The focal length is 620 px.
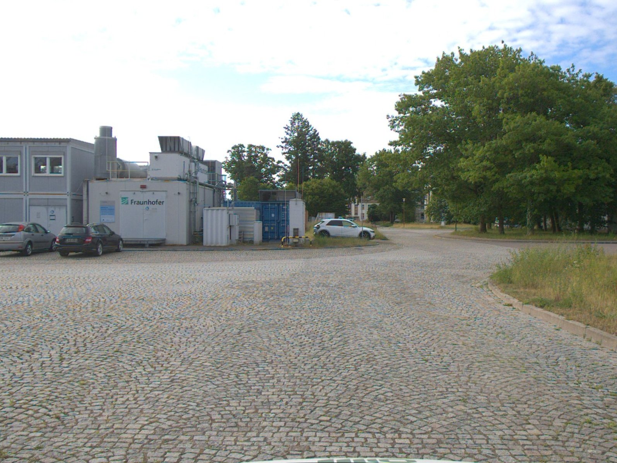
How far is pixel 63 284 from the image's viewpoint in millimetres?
14421

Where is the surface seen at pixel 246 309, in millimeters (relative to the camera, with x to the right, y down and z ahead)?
(-1095, 1319, 11116)

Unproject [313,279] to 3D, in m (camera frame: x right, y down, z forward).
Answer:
(0.14, 1.26, 16.91)

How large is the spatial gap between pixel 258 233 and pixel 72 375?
30715 millimetres

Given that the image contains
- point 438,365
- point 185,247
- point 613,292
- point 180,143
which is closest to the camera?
point 438,365

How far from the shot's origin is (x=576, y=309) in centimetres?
1080

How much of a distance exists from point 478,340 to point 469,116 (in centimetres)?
4778

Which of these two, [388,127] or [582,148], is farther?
[388,127]

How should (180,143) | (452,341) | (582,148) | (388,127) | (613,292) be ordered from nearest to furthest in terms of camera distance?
(452,341), (613,292), (180,143), (582,148), (388,127)

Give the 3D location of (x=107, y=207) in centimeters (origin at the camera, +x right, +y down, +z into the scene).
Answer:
(-1136, -128, 3573)

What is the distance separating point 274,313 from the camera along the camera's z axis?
35.1 ft

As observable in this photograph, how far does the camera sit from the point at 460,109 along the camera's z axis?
53652mm

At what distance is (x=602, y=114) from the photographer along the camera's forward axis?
4915 centimetres

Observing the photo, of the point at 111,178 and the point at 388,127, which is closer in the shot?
the point at 111,178

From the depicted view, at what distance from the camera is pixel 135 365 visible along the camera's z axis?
6.92 metres

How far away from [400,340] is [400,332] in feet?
2.46

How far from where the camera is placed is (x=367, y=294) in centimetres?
1390

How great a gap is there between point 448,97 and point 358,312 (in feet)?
164

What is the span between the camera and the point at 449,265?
23.5m

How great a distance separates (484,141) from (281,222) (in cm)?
2369

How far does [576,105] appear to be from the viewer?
157ft

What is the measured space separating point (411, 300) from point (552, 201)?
48.2m

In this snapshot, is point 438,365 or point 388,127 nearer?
point 438,365
